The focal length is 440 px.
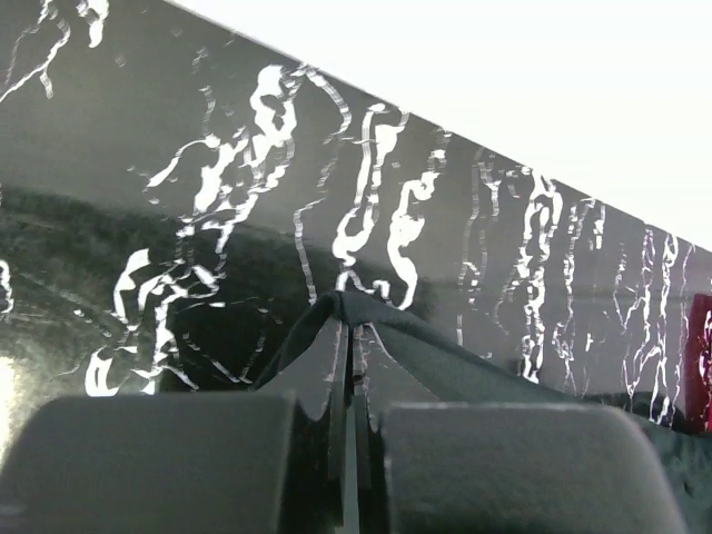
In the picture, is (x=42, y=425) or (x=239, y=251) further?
(x=239, y=251)

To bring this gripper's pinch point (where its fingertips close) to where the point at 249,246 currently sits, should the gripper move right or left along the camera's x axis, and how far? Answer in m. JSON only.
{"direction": "left", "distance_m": 0.058}

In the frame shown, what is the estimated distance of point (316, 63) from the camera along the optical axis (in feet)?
0.85

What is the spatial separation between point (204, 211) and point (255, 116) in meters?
0.06

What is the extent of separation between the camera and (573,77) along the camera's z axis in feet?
1.01

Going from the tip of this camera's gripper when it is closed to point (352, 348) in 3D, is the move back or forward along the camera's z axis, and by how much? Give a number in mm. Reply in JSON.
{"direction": "back", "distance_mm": 36}

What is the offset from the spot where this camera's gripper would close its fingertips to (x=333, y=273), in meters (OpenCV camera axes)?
(-0.013, -0.018, 0.116)

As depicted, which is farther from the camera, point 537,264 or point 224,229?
point 537,264

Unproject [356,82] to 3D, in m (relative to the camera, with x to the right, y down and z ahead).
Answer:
(-0.001, -0.118, 0.271)

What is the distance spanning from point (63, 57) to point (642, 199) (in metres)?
0.47

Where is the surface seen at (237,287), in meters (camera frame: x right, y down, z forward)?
(-0.066, 0.009, 0.236)

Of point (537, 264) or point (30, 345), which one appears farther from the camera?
point (537, 264)

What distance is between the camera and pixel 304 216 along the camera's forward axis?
0.26 metres

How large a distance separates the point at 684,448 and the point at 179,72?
1.854 ft

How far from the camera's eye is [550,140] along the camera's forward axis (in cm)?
34.3

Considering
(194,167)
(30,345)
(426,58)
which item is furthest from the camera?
(426,58)

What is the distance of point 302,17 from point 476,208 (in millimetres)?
175

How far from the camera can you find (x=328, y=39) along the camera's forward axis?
24.9 centimetres

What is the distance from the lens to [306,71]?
25.6 cm

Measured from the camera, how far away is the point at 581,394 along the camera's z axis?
387 mm

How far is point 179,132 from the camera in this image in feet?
0.73

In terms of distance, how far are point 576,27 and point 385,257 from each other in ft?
0.64

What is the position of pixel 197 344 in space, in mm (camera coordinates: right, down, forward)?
(-84, 38, 226)

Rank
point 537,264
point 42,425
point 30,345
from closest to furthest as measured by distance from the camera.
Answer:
1. point 42,425
2. point 30,345
3. point 537,264

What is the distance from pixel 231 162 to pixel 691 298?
523 millimetres

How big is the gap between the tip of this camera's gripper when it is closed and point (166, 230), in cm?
12.4

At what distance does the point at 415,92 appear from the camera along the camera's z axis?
28.7 cm
